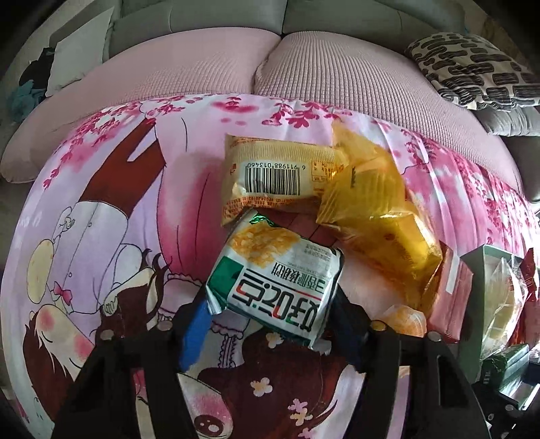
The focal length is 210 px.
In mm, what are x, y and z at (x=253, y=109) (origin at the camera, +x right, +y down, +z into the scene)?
(-16, -128, 189)

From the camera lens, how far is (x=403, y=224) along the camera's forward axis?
82mm

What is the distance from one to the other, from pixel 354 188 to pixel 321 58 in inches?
13.85

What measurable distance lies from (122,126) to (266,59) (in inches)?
13.65

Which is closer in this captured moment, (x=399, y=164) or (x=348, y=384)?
(x=348, y=384)

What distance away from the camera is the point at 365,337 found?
0.220ft

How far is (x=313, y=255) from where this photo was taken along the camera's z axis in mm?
102

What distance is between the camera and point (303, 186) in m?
0.12

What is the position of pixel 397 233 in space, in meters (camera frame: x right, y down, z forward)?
(0.062, 0.001, 0.087)

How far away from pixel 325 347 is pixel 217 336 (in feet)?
0.21

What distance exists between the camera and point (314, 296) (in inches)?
3.69

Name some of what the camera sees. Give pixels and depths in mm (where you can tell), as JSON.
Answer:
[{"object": "beige barcoded packet", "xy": [277, 176], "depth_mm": 115}, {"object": "patterned pillow", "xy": [473, 68]}]

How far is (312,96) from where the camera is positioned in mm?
238

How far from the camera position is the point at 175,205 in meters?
0.14

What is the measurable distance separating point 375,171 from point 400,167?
12.3 centimetres

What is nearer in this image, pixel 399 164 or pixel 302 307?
pixel 302 307

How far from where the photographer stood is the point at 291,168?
11.6 cm

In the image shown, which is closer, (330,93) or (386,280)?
(386,280)
